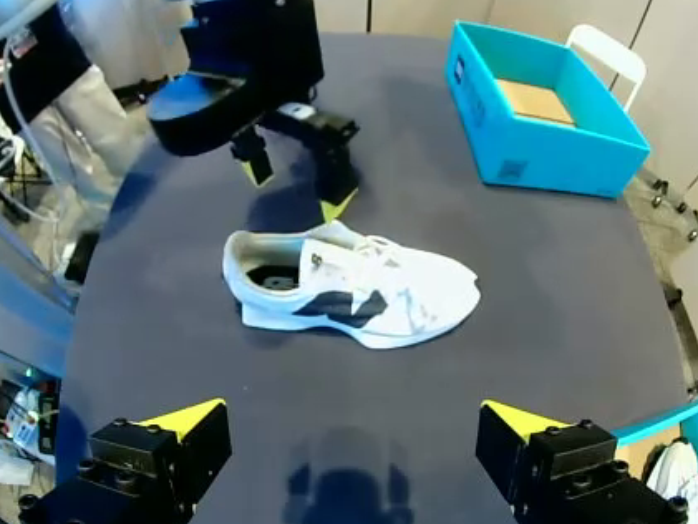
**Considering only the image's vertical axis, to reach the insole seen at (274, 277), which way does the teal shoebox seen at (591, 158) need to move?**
down

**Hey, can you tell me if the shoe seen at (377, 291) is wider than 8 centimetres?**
Yes

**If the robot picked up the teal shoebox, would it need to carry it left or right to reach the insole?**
left

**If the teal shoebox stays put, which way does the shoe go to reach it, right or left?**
right

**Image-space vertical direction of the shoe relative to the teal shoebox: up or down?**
down

